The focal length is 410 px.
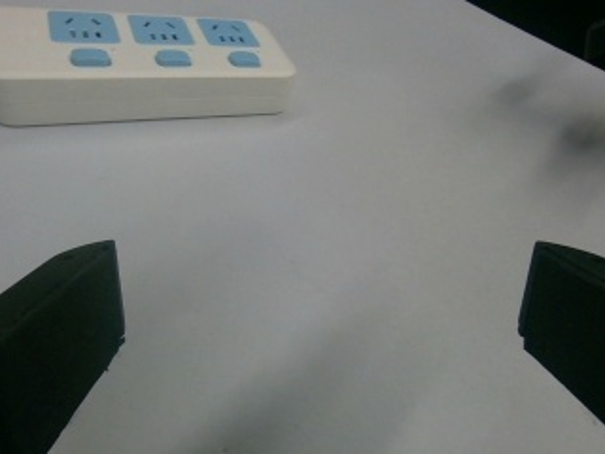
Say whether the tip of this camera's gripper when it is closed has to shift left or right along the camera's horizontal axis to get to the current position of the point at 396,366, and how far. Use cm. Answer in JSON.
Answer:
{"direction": "right", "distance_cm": 3.6}

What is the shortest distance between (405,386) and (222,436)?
7.8 cm

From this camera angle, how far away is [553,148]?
344 mm

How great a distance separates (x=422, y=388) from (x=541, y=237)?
147 mm

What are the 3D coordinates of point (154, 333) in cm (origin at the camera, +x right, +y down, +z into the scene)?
(-5.8, 4.2, 15.7)

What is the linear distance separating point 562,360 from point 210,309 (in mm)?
126

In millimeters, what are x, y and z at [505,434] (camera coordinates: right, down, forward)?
(83, 85, 171)

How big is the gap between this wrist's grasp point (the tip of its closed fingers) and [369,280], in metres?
0.095

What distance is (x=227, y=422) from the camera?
5.67 inches

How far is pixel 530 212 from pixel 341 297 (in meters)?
0.163

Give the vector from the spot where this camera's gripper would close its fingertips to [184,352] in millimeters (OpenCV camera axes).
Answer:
(-50, 41, 42)

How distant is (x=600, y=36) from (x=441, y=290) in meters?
0.246

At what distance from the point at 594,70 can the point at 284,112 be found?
42.5 cm

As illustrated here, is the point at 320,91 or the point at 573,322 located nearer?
the point at 573,322

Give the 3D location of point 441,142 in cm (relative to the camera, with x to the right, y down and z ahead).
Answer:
(10.0, -6.1, 30.3)

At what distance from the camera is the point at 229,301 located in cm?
17.5

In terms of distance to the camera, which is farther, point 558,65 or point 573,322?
point 558,65

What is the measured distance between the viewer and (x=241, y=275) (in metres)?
0.185

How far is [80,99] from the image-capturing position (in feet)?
0.663

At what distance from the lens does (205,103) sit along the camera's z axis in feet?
0.769

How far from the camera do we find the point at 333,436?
15.2 cm

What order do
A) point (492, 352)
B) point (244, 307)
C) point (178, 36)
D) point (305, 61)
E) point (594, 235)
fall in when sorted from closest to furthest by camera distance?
point (244, 307), point (492, 352), point (178, 36), point (594, 235), point (305, 61)

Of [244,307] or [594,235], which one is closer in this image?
[244,307]

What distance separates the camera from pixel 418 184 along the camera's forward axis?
0.263 m

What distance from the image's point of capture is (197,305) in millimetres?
169

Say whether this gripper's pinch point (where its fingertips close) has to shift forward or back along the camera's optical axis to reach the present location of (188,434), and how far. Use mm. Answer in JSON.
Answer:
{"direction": "forward", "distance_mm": 24}

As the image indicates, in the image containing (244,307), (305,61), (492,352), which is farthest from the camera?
(305,61)
